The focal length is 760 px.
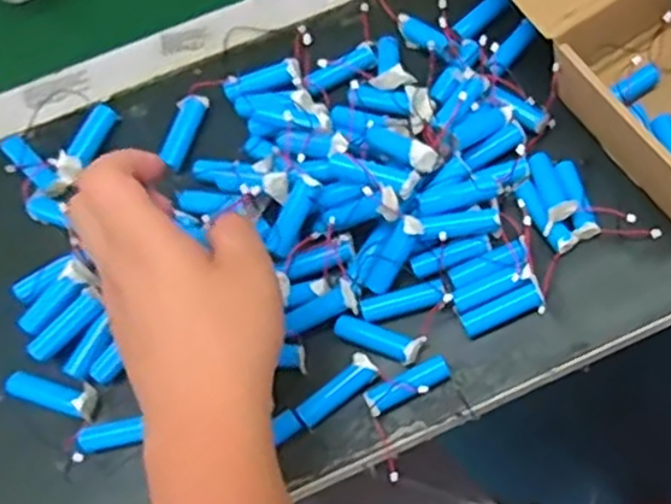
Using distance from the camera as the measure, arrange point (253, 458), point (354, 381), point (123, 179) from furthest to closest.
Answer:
point (354, 381) > point (123, 179) > point (253, 458)

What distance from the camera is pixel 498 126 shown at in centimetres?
48.3

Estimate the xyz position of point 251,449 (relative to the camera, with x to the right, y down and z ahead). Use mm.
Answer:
(-36, 91, 361)

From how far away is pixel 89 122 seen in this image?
0.557 metres

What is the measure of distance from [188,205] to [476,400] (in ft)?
0.722

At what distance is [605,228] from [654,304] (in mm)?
56

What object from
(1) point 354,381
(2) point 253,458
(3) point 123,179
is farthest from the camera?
(1) point 354,381

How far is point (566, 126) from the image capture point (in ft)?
1.575

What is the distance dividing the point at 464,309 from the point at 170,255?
165mm

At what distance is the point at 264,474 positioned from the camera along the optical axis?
36.3 cm

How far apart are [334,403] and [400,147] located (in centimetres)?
16.1

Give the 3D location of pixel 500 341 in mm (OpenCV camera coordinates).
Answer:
(98, 53, 438)

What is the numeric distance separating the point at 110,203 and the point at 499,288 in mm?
208

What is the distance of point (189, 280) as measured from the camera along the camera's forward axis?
0.377m

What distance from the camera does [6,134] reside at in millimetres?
588

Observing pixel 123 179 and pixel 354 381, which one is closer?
pixel 123 179

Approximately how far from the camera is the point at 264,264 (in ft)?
1.309

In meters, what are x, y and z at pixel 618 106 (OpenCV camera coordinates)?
(0.163, -0.084, 0.420)

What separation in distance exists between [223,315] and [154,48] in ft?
0.943

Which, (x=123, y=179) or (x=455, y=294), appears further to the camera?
(x=455, y=294)

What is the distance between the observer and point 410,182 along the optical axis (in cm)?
45.4

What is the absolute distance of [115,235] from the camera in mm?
393

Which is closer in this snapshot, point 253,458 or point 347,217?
point 253,458
